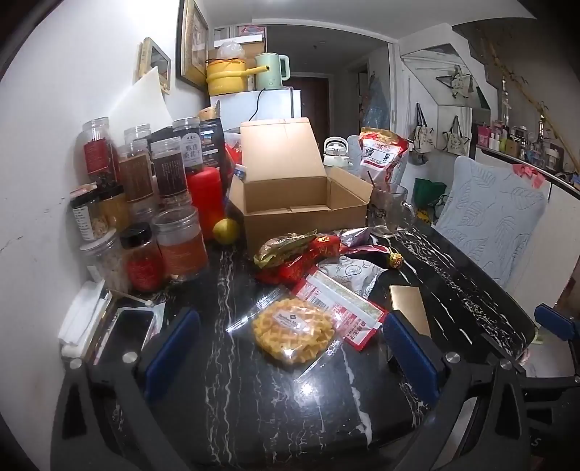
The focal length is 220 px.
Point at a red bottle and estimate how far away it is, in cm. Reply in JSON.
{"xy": [204, 185], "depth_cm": 42.2}
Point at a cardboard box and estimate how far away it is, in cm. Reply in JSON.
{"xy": [286, 192], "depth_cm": 60.1}
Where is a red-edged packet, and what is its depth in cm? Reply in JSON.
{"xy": [361, 316], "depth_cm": 25.5}
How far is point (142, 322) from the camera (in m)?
0.259
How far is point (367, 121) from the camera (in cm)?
207.1
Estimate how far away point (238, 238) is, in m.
0.480
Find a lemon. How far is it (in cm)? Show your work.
Location: (226, 231)
Endpoints: (217, 240), (236, 221)
Size in the image = √((236 − 217)² + (240 − 221)²) = 27 px
True size ≈ 5.5 cm
Depth = focal length × true size ÷ size in the image = 220 × 5.5 ÷ 27 = 44.8 cm
